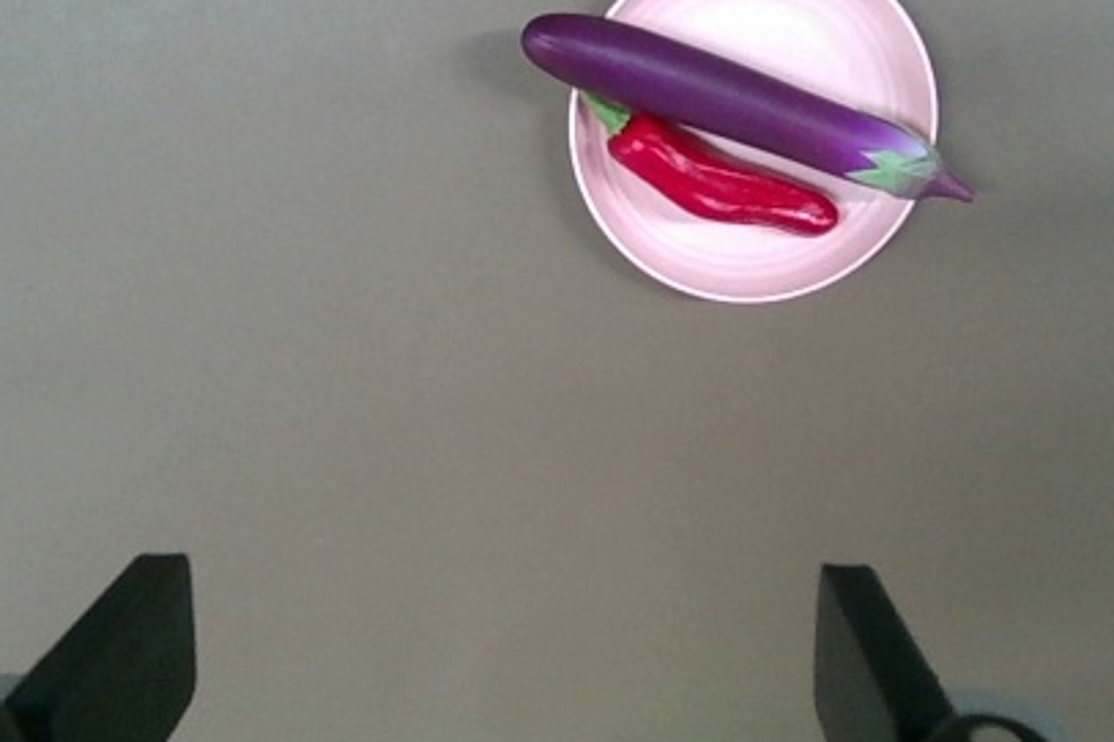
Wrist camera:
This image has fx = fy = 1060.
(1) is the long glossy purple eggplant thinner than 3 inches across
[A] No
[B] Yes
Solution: [B] Yes
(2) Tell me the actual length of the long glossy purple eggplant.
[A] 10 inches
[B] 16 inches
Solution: [A] 10 inches
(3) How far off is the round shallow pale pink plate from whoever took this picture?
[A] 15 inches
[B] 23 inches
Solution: [B] 23 inches
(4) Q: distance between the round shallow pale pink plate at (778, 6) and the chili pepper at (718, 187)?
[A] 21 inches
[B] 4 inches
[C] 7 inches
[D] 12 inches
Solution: [B] 4 inches
